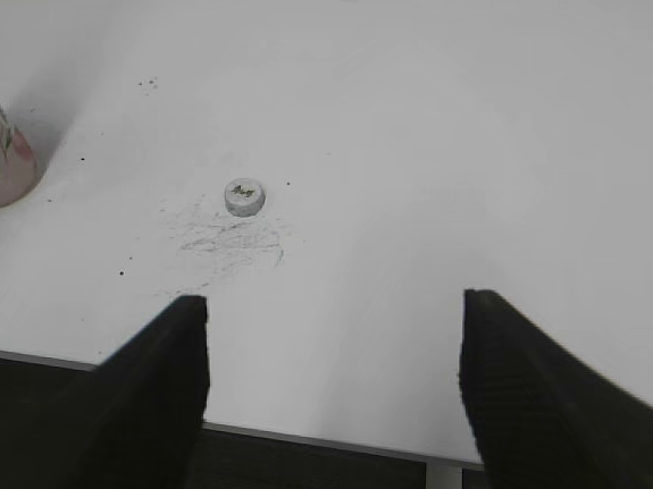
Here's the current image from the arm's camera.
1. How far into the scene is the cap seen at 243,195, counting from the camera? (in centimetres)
around 42.0 cm
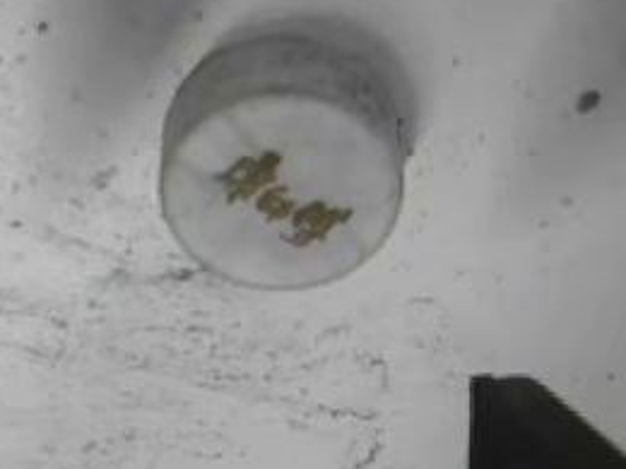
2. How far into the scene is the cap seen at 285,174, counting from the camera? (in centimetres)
around 13.3 cm
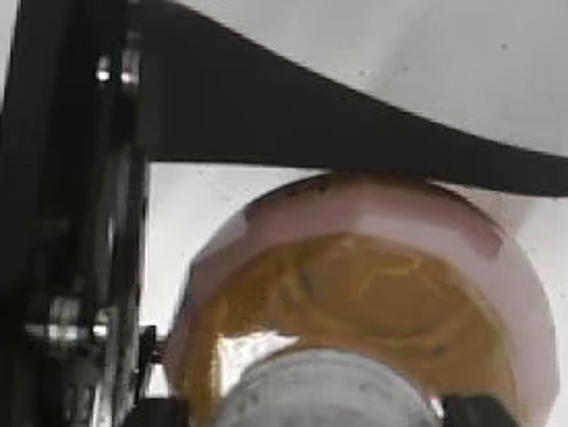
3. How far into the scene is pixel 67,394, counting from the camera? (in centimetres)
around 16.1 cm
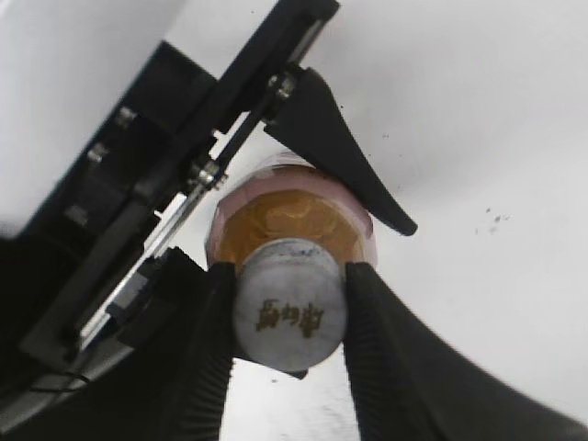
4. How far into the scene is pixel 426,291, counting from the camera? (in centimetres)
around 33.4 cm
